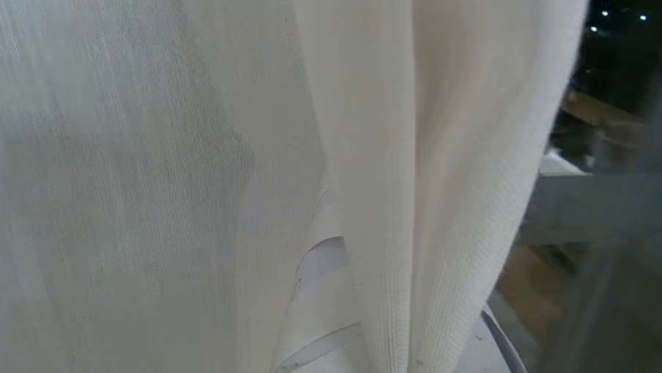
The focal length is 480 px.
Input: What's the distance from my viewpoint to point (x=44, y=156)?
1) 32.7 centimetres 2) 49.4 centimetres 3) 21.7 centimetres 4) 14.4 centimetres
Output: 1)
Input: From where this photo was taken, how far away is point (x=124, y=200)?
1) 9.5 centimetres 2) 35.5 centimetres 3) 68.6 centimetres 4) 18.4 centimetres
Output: 2)
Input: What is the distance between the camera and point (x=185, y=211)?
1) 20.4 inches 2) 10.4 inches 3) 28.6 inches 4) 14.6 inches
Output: 4)
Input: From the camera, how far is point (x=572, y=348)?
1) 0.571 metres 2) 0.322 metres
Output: 1)
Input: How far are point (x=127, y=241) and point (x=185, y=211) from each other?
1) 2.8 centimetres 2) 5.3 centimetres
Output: 2)
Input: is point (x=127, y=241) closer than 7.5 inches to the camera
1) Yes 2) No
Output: 2)
